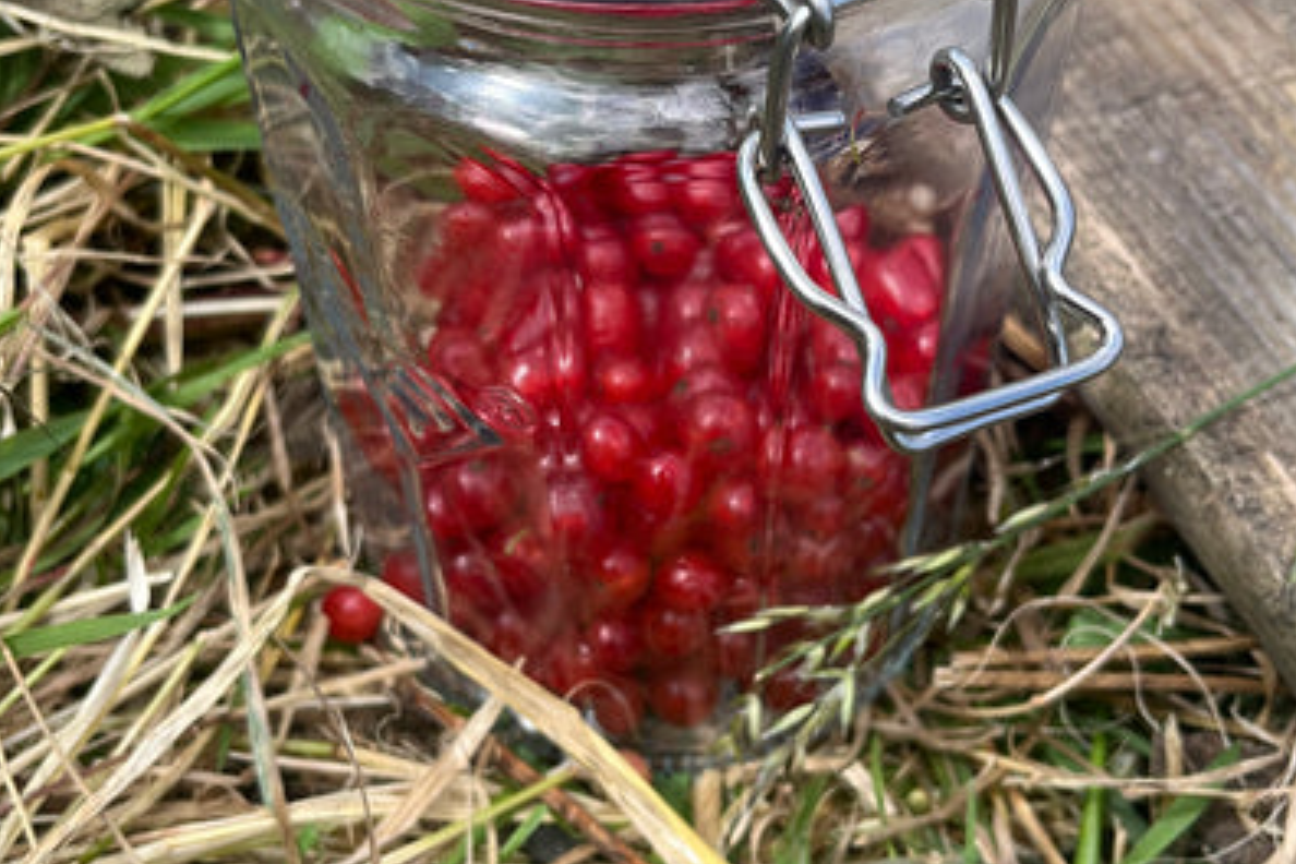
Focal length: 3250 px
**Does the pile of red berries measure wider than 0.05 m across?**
yep

